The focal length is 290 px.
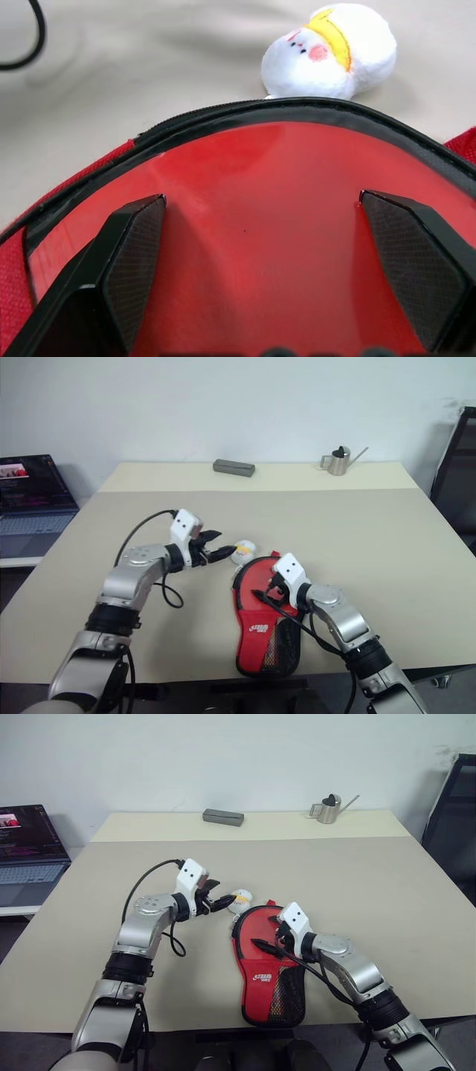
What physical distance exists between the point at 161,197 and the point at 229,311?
0.04 metres

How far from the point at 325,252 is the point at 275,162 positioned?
1.50 inches

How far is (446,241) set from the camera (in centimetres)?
6.4

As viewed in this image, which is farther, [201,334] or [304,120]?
[304,120]

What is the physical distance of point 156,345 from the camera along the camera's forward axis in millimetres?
83

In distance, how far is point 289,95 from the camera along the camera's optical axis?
0.522 feet

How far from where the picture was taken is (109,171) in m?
0.11

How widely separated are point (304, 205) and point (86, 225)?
75 mm

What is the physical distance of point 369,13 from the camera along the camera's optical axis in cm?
15.3

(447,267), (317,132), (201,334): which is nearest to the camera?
(447,267)

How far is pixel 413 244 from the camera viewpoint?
7.2 cm

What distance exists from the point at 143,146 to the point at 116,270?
65 millimetres

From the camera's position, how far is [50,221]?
0.359 ft

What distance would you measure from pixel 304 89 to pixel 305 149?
0.05m

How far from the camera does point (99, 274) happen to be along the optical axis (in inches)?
2.34

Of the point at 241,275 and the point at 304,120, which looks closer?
the point at 241,275

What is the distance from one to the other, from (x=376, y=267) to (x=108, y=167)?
10.1cm

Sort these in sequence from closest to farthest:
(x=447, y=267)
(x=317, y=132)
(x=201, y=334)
(x=447, y=267) → (x=201, y=334) → (x=317, y=132)

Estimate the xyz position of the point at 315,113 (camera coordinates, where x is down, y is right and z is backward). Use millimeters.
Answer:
(-30, 37, -135)

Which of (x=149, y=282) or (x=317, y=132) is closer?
(x=149, y=282)

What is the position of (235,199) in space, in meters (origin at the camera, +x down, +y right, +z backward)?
(0.007, 0.000, -0.106)

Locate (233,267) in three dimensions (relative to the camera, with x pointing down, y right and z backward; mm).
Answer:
(28, 0, -94)

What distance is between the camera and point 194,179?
11.0 cm
